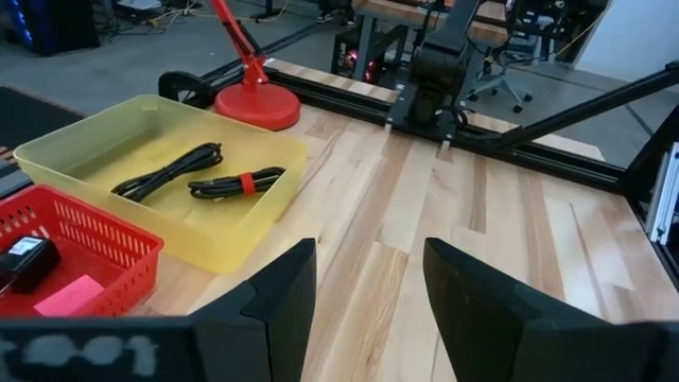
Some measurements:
[request] Please find the distance between the small black block near (22, 260) and the gripper's fingertips.
[reply] About 32.8 centimeters.
[request] Along the approach direction, how far must the gripper still advance to reach the red basket near (106, 239)?
[reply] About 18.4 centimeters.
[request] Suppose you drive the end effector forward by 12 centimeters. Would you still come up short of the yellow bin near (73, 134)? (Y/N)
[reply] Y.
[request] How far must the arm move sideways so the gripper is aligned with the yellow bin near (73, 134)?
[reply] Left 32.0 centimeters.
[request] The gripper needs to line up with the red basket near (106, 239); what side-to-side move does that take?
[reply] Left 22.8 centimeters.
